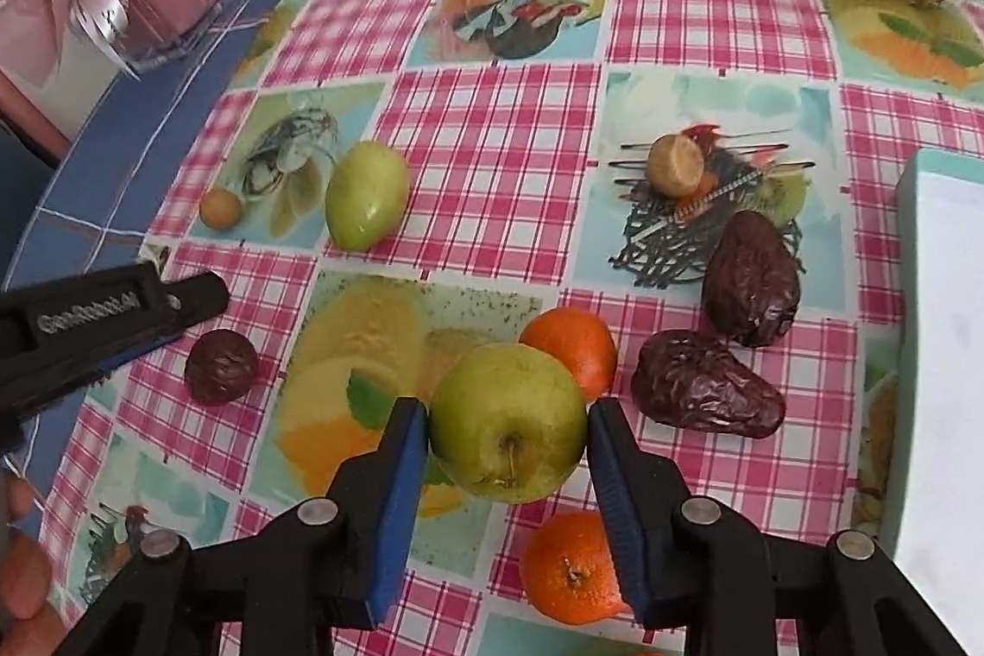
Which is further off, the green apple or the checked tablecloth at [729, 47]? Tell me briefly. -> The checked tablecloth.
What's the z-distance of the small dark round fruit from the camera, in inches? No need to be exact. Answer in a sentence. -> The camera is 8in from the small dark round fruit.
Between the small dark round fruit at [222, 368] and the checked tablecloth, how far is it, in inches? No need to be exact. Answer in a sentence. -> My estimate is 11in.
